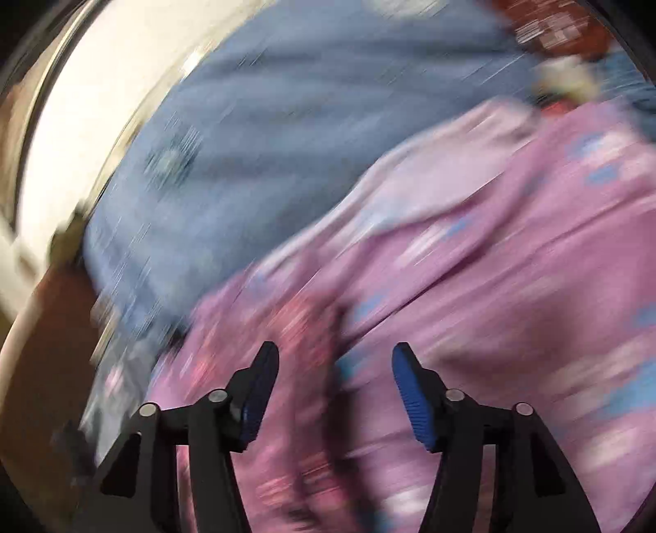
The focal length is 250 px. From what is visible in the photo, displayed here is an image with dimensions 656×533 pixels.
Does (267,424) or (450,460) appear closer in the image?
(450,460)

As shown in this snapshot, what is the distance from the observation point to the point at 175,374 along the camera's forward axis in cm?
39.7

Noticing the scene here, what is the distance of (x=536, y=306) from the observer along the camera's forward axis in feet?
0.399

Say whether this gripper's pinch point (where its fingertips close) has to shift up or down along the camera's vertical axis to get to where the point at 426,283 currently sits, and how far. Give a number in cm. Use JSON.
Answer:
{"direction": "up", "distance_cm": 3.4}

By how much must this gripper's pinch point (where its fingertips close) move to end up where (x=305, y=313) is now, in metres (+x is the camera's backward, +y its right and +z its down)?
(-0.098, -0.026, -0.007)

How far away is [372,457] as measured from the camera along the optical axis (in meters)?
0.112

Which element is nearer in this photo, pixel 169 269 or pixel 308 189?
pixel 308 189

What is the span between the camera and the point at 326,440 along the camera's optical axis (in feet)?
0.432

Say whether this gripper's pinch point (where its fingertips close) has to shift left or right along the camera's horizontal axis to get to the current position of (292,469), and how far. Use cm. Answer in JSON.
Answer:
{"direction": "left", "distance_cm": 2.7}

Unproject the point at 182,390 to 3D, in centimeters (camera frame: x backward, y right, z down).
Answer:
(-34.7, -25.7, 18.9)

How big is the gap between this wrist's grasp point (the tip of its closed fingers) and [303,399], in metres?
0.059

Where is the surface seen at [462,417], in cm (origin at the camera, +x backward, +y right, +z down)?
(-6.2, 4.0, 4.2)

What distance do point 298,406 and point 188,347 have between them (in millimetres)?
408

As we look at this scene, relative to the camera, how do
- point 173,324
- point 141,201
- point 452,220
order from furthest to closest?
point 173,324 → point 141,201 → point 452,220

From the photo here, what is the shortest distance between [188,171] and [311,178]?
0.783 ft

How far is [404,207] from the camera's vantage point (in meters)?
0.273

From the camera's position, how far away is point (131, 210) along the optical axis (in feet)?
1.391

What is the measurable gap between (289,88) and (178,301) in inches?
19.15

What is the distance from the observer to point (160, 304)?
50.2 centimetres

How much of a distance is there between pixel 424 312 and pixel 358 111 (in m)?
0.309

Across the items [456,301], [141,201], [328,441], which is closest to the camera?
[328,441]

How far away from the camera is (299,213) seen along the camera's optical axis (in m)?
0.393

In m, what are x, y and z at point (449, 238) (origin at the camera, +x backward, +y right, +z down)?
(-0.196, 0.099, -0.035)

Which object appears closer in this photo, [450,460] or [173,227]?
[450,460]

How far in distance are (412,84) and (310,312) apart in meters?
0.353

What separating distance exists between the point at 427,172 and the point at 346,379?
22.6 cm

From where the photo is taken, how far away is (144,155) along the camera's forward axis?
0.372 m
